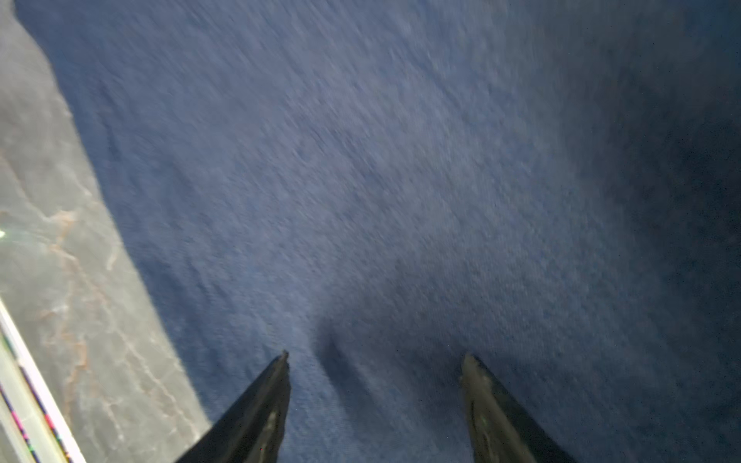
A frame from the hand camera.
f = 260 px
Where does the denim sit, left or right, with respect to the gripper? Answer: Right
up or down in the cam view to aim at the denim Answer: Up
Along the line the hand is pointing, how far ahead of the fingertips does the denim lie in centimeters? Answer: About 3.1 cm
